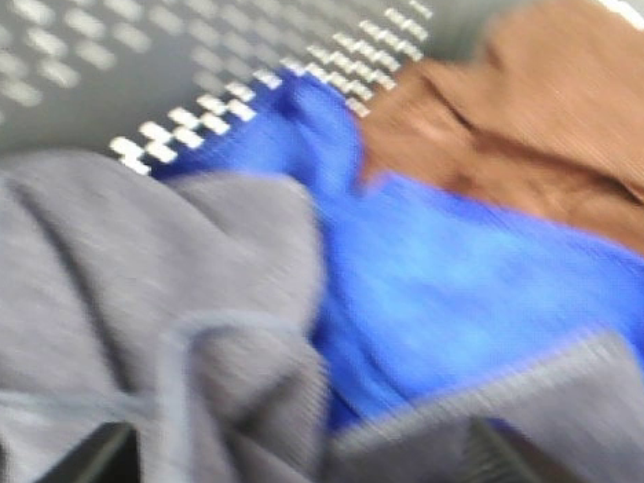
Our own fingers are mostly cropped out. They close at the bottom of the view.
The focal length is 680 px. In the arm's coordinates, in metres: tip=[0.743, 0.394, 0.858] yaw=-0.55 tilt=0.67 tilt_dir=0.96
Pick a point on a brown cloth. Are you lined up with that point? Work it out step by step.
Brown cloth: pixel (578, 114)
Where the gripper would land if it went straight down: (284, 477)
Offset right in the picture ≈ 0.092 m
Offset up in the picture ≈ 0.113 m
Picture right, in the arm's axes = (cos(yaw), sin(yaw)) = (cos(-0.55), sin(-0.55)) = (0.853, -0.523)
Picture up, in the arm's axes = (-sin(yaw), cos(yaw)) = (0.523, 0.853)
Move = offset right * picture right + offset up * picture up = 0.092 * (0.853, -0.523) + 0.113 * (0.523, 0.853) = (0.138, 0.048) m
New position = tip + move = (0.743, 0.394) + (0.138, 0.048) = (0.881, 0.442) m
Length of the move = sqrt(0.138^2 + 0.048^2) = 0.146 m
Lined up (within 0.02 m)? 0.146 >= 0.02, so no
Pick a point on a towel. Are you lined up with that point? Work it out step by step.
Towel: pixel (135, 307)
Where the gripper would land if it went straight down: (284, 477)
Offset right in the picture ≈ -0.039 m
Offset up in the picture ≈ 0.043 m
Picture right, in the arm's axes = (cos(yaw), sin(yaw)) = (cos(-0.55), sin(-0.55)) = (0.853, -0.523)
Picture up, in the arm's axes = (-sin(yaw), cos(yaw)) = (0.523, 0.853)
Move = offset right * picture right + offset up * picture up = -0.039 * (0.853, -0.523) + 0.043 * (0.523, 0.853) = (-0.011, 0.057) m
New position = tip + move = (0.743, 0.394) + (-0.011, 0.057) = (0.732, 0.451) m
Length of the move = sqrt((-0.011)^2 + 0.057^2) = 0.058 m
Lined up (within 0.02 m)? 0.058 >= 0.02, so no
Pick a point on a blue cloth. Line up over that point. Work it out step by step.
Blue cloth: pixel (482, 295)
Where the gripper would land if it went straight down: (284, 477)
Offset right in the picture ≈ 0.062 m
Offset up in the picture ≈ 0.057 m
Picture right, in the arm's axes = (cos(yaw), sin(yaw)) = (cos(-0.55), sin(-0.55)) = (0.853, -0.523)
Picture up, in the arm's axes = (-sin(yaw), cos(yaw)) = (0.523, 0.853)
Move = offset right * picture right + offset up * picture up = 0.062 * (0.853, -0.523) + 0.057 * (0.523, 0.853) = (0.083, 0.016) m
New position = tip + move = (0.743, 0.394) + (0.083, 0.016) = (0.826, 0.410) m
Length of the move = sqrt(0.083^2 + 0.016^2) = 0.085 m
Lined up before the move (within 0.02 m)? 0.085 >= 0.02, so no
